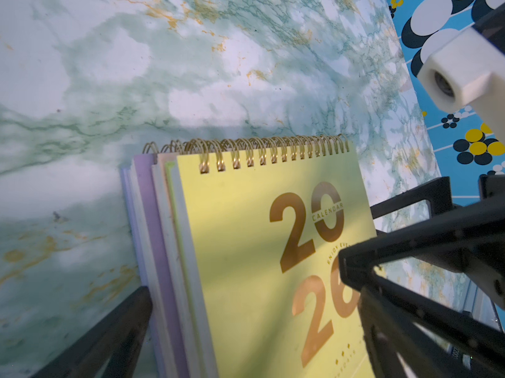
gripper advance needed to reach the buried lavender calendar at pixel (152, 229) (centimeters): 1.5
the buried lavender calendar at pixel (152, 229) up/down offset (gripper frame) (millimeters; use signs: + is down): -23
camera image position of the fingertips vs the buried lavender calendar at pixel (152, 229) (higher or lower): lower
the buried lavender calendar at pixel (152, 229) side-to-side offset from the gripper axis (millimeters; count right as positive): -46
